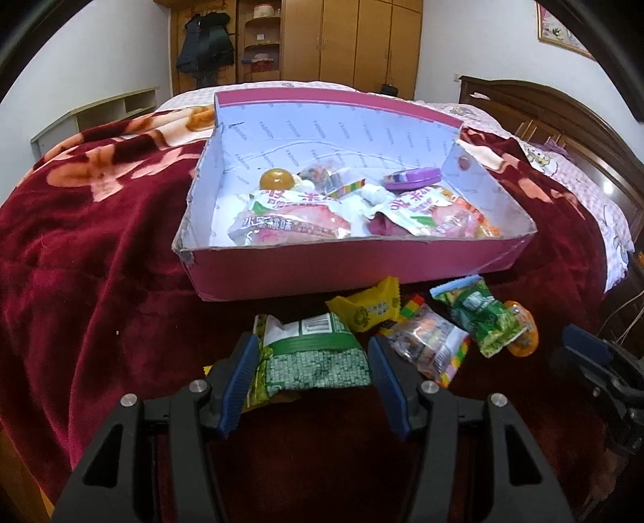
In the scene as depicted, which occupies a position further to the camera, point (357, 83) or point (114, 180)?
point (357, 83)

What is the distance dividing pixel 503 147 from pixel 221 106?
86.3cm

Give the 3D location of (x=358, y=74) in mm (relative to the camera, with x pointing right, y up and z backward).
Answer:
(531, 2264, -2067)

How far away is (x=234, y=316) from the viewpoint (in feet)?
0.472

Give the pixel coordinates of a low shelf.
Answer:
(100, 117)

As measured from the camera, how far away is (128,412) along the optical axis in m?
0.054

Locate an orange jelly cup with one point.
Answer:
[525, 337]

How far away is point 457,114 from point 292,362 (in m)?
1.561

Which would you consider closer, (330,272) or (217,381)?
(217,381)

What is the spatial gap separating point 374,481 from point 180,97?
1.202 m

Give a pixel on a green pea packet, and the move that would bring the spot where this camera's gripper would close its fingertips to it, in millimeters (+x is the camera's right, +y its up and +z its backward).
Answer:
(481, 317), offset (115, 6, -5)

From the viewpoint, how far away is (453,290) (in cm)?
15.6

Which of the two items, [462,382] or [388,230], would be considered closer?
[462,382]

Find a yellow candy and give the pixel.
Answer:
[368, 307]

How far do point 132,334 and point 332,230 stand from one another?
14.0 centimetres

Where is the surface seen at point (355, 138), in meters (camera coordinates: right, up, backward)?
(0.047, 0.146, -0.234)

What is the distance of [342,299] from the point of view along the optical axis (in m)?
0.140

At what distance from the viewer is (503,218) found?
19.5cm

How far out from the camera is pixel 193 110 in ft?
1.363

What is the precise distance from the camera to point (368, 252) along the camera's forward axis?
123 millimetres

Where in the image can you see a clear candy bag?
(428, 345)

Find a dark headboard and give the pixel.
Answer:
[564,117]

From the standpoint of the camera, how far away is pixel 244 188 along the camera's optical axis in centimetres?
21.6
